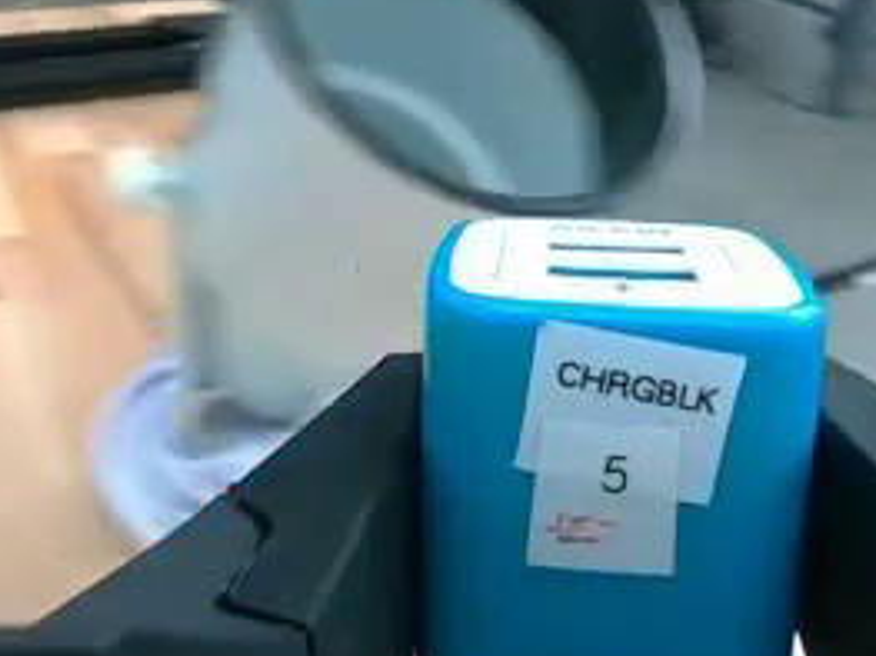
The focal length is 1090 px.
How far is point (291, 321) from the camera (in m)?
0.282
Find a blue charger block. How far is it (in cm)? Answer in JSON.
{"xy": [621, 334], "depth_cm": 8.3}
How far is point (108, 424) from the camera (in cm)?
32.6
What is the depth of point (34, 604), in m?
0.297
